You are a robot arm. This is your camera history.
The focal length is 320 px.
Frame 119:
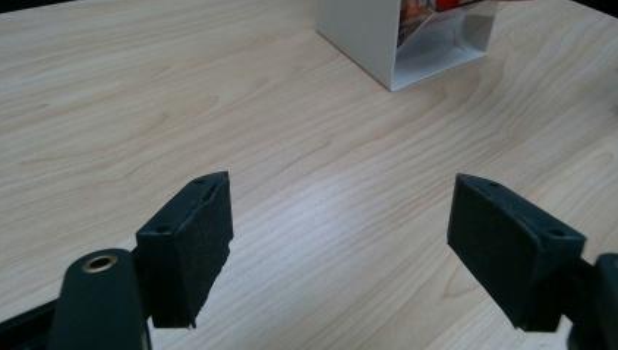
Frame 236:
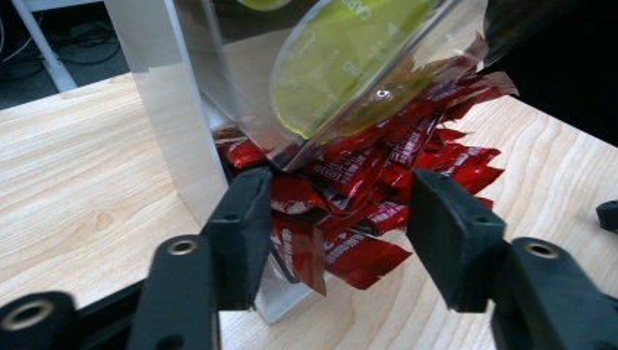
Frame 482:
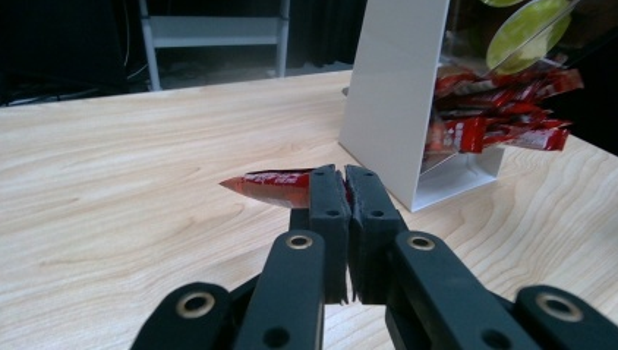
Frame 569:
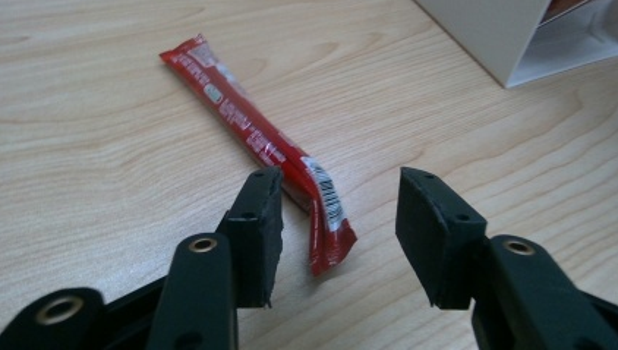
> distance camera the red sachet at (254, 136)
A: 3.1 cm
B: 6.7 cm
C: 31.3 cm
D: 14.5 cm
D
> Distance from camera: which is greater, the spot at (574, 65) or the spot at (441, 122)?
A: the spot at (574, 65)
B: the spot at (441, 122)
A
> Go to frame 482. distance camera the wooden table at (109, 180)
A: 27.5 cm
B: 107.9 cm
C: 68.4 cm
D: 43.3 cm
A
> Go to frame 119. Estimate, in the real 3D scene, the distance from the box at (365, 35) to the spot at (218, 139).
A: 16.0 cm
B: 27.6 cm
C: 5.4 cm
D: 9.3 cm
A
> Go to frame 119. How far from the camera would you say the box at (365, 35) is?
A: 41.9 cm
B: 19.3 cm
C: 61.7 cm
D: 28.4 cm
D
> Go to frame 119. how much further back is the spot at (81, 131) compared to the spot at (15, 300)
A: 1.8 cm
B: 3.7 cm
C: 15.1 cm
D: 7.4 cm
D
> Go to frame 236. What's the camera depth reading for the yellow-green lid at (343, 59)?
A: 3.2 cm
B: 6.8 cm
B
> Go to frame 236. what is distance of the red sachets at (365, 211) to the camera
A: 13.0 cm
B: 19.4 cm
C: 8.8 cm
A
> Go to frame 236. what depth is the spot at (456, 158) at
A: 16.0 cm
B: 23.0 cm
A
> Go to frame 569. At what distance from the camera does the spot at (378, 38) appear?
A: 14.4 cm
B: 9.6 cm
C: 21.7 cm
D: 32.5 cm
C
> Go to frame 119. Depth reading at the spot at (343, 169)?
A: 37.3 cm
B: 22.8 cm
B
